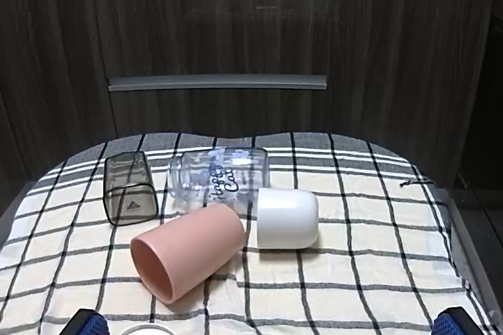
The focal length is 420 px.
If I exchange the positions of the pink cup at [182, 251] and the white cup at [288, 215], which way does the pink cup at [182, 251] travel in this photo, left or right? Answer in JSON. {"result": "right"}
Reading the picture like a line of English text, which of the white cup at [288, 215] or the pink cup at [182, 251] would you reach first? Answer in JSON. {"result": "the pink cup"}
